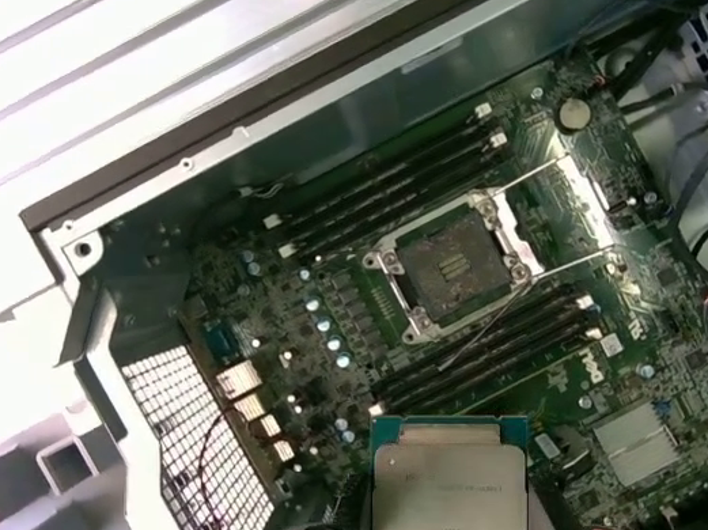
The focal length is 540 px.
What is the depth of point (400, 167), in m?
0.346
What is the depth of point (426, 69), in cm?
25.5
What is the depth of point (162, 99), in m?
0.201
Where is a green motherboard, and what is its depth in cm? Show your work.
Location: (479, 268)
Edges: (259, 448), (675, 255)
Size in pixels = √((675 − 259)² + (448 − 255)²) = 459 px
Actual size ≈ 29.6 cm
Distance from the camera = focal length × actual size ÷ size in pixels = 540 × 29.6 ÷ 459 = 34.8 cm
